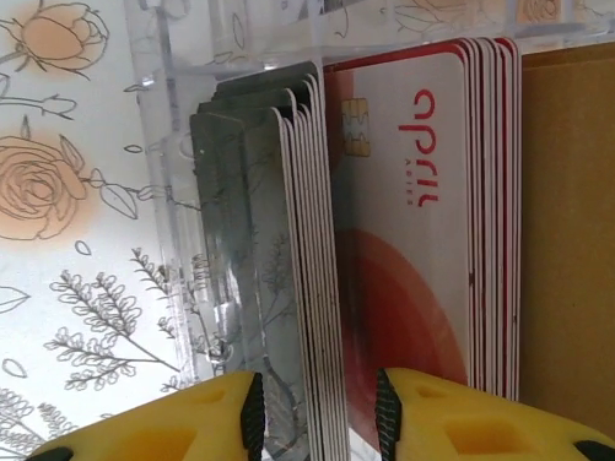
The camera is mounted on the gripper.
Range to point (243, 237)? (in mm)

103 millimetres

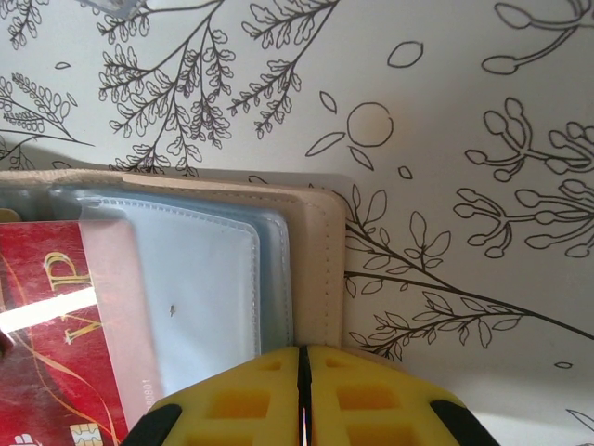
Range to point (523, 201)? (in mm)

67 millimetres

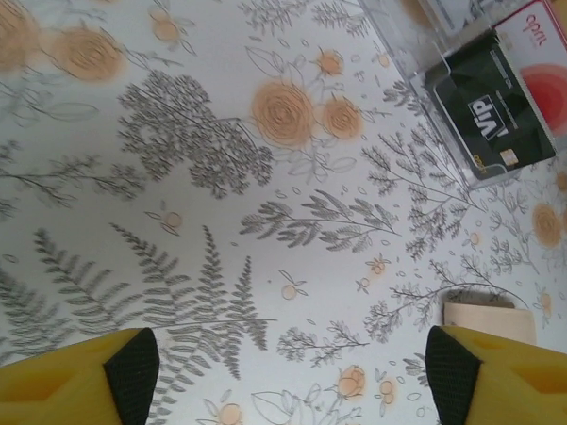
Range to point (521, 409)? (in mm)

57 millimetres

